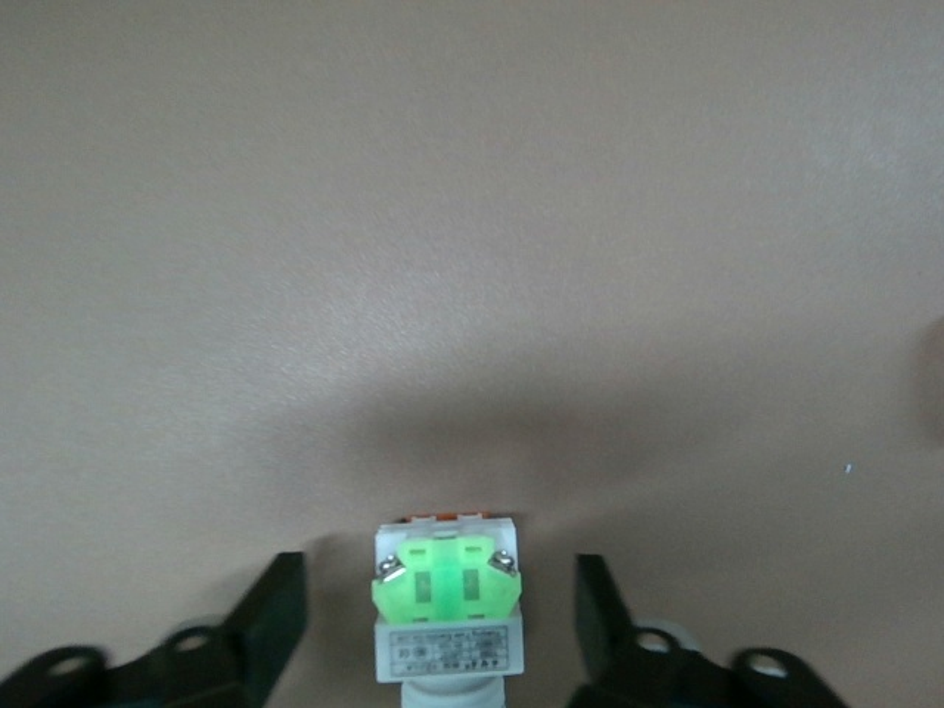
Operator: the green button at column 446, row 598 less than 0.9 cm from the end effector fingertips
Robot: Nope.
